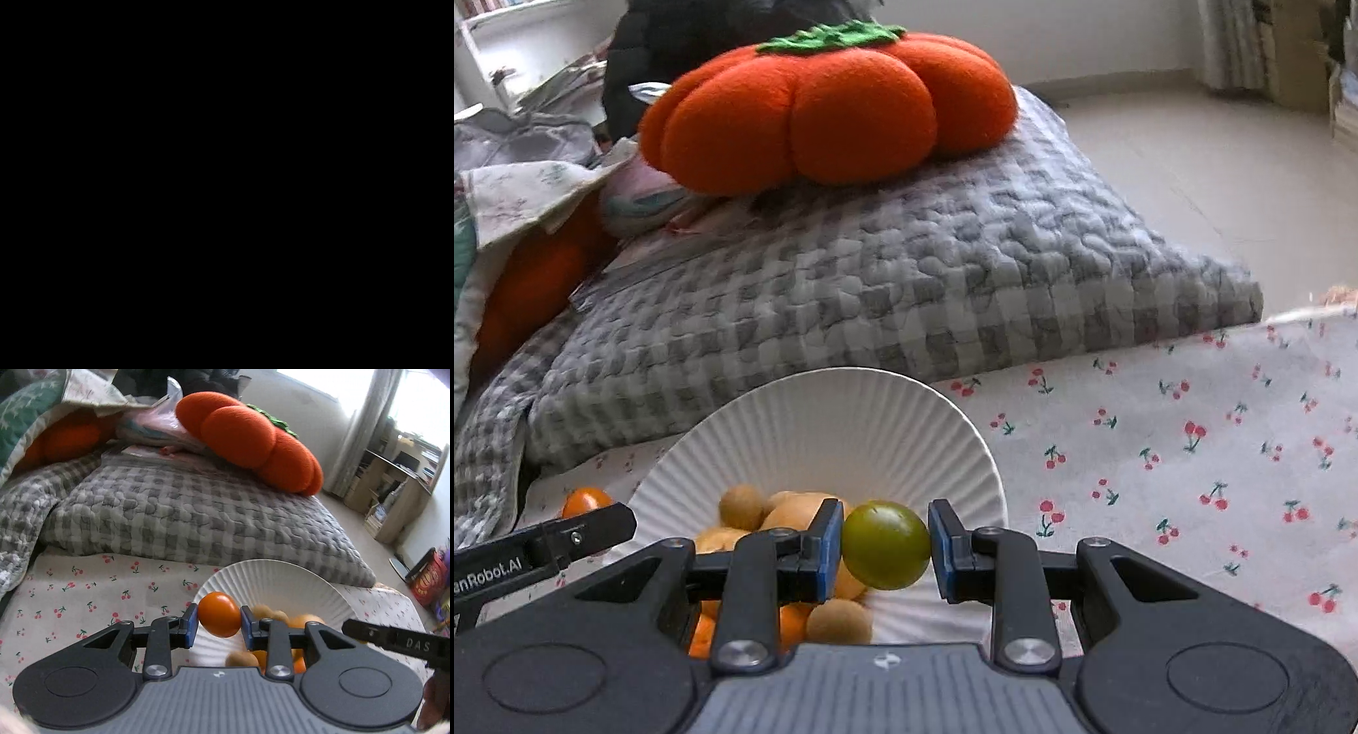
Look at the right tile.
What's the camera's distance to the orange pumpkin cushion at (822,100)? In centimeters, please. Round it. 31 cm
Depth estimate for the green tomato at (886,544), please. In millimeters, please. 123 mm
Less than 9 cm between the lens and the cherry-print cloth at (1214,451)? no
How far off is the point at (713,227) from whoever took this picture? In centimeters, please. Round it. 43 cm
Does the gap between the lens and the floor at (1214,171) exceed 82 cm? yes
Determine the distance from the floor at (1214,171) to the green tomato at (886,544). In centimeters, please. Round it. 148 cm
